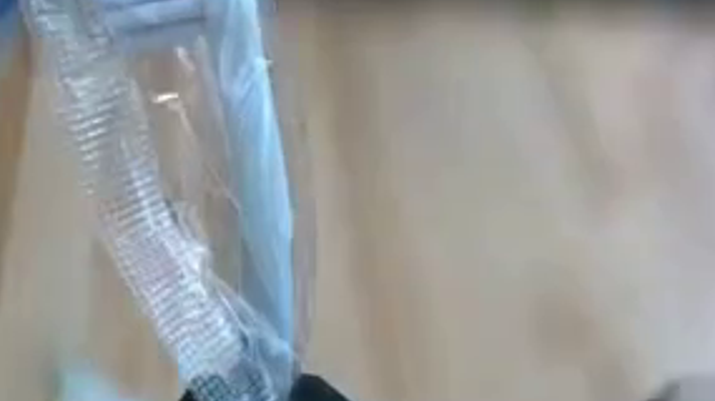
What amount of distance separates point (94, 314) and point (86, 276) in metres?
0.022

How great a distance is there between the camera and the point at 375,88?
1.673 ft

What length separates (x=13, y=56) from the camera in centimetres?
46.1

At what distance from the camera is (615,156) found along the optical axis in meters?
0.514

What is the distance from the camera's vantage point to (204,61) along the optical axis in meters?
0.086

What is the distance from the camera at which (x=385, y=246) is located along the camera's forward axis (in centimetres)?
43.3

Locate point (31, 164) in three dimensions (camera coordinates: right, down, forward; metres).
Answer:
(-0.172, -0.020, 0.413)

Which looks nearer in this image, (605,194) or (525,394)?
(525,394)

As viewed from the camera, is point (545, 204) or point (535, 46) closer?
point (545, 204)

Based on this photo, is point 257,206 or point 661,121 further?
point 661,121

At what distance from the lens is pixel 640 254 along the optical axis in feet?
1.536

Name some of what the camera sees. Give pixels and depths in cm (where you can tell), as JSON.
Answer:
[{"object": "handle", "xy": [247, 394], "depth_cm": 9.4}, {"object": "clear-wrapped toothbrush", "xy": [149, 116]}]

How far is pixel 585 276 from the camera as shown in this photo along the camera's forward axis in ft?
1.477

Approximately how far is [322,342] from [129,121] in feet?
1.009

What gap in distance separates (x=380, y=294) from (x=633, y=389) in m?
0.126

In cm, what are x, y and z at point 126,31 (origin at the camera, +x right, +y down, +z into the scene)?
(-2.4, -1.8, 8.4)

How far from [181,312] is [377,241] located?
343mm

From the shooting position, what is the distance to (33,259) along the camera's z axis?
37.6 centimetres
